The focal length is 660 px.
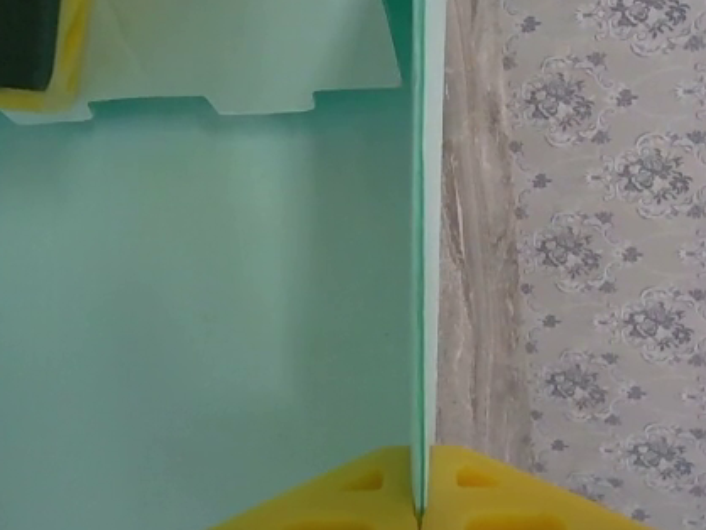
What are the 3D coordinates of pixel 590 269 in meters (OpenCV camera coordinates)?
(0.184, 0.003, 0.497)

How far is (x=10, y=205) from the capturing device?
0.445 ft

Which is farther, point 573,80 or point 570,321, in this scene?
point 570,321

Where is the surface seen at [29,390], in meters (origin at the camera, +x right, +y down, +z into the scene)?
(-0.063, 0.024, 0.135)

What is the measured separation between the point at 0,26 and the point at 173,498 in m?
0.088

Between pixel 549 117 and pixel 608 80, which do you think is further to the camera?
pixel 549 117

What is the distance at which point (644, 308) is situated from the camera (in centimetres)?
48.6

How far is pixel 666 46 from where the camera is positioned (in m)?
0.420

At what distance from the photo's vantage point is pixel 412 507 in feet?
0.243

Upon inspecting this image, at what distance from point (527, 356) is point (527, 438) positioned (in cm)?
6.5

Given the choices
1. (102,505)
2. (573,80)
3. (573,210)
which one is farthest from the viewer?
(573,210)

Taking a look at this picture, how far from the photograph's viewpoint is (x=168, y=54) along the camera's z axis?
109 mm

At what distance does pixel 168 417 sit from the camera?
0.422 feet

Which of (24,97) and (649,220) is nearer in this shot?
(24,97)

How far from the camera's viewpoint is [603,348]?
1.683 ft

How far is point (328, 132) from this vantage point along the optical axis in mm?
121

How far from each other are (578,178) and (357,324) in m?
0.404

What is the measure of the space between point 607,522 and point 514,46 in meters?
0.453

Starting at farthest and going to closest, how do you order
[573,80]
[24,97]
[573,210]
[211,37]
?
[573,210] → [573,80] → [211,37] → [24,97]

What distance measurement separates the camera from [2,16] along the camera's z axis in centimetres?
7.4

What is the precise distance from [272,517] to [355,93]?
0.075 metres

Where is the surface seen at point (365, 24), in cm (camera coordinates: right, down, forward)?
(0.2, -3.8, 10.1)

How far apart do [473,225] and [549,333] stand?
17.0cm
